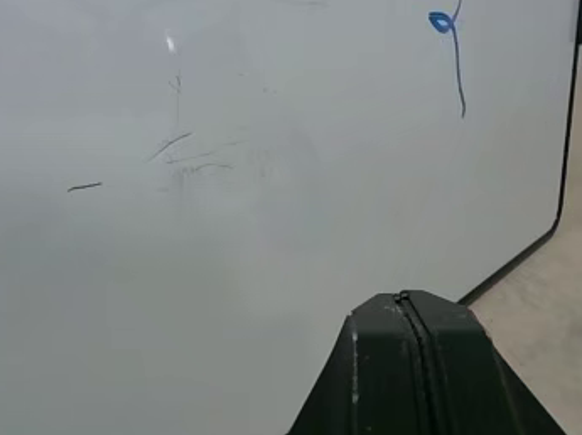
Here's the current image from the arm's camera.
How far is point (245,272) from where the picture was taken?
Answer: Somewhere near 18.1 cm.
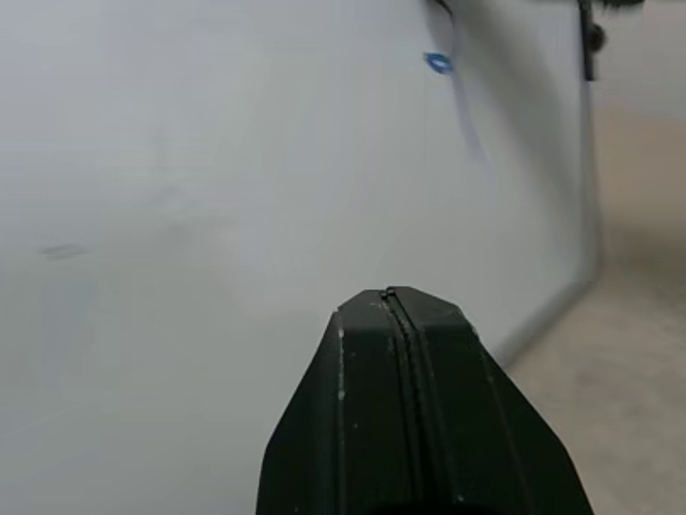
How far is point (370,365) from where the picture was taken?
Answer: Somewhere near 7.0 cm.
